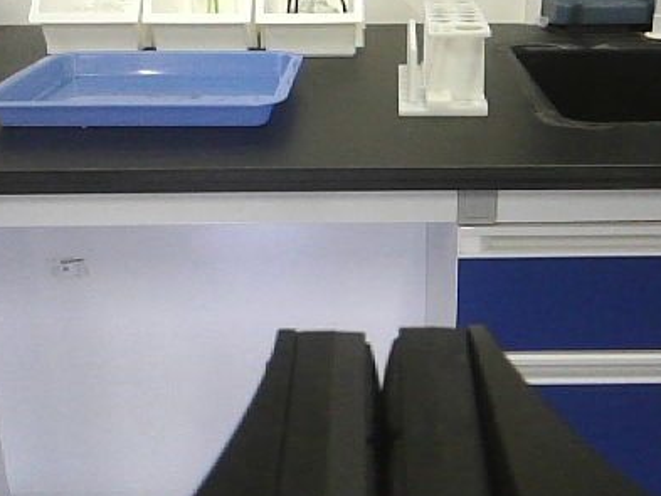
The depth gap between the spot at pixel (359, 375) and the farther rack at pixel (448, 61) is 81 centimetres.
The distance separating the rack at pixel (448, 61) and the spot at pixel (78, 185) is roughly 41 centimetres.
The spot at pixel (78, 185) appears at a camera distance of 79 centimetres.
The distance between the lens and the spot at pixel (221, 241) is 122 centimetres.
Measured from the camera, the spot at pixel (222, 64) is 108 centimetres away.
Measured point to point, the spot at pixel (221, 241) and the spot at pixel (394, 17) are 52 centimetres apart.
